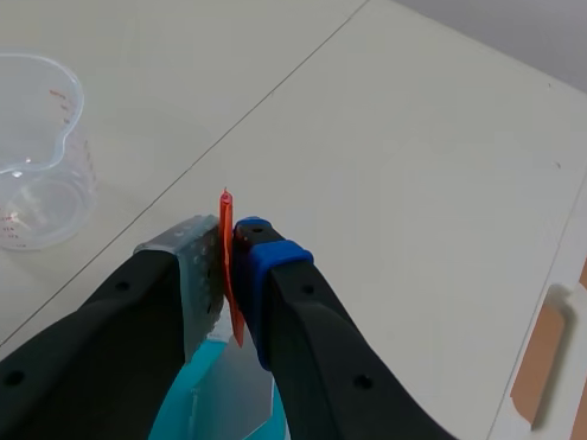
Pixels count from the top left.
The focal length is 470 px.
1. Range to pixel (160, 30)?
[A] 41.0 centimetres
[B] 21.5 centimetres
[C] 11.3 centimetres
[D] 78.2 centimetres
[A] 41.0 centimetres
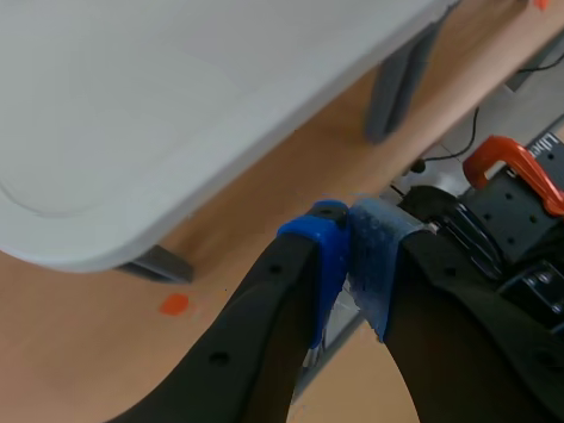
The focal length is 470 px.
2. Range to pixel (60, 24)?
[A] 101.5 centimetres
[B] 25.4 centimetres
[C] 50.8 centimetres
[B] 25.4 centimetres
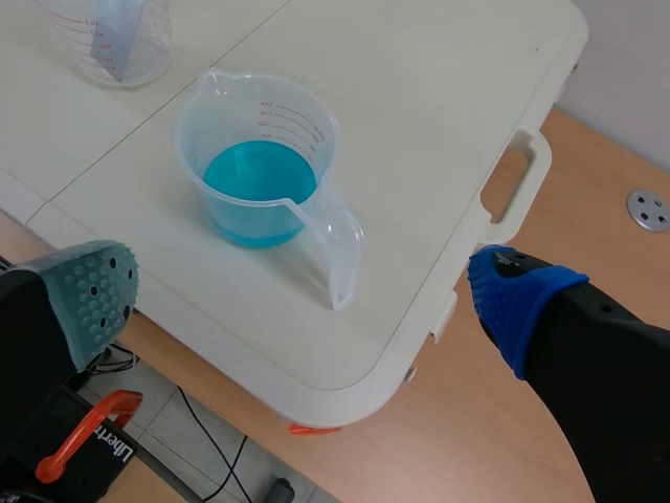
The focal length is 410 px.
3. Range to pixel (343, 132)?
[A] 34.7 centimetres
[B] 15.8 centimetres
[A] 34.7 centimetres
